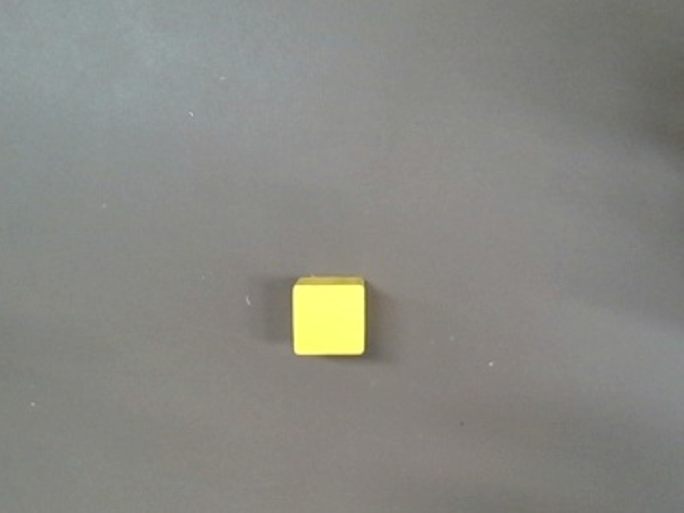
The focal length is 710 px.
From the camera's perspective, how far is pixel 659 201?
0.521m

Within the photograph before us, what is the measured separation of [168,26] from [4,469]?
0.372m

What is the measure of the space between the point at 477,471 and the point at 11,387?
37.6 centimetres

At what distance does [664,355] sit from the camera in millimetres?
531

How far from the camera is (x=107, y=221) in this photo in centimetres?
54.8

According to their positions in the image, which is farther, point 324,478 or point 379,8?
point 324,478

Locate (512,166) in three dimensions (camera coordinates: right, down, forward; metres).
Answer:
(0.125, -0.065, 0.526)

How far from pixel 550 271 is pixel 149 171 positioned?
30.9 cm

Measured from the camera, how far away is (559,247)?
0.529 m

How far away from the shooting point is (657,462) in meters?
0.539

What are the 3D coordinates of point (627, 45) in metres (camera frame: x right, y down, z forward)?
(0.204, -0.150, 0.513)

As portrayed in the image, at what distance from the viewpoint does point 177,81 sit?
0.535m

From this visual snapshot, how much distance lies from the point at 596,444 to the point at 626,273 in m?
0.136

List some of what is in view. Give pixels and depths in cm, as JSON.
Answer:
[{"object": "block", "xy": [328, 317], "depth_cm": 49.5}]

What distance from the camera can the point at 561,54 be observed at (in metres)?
0.516

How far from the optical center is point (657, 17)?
20.06 inches
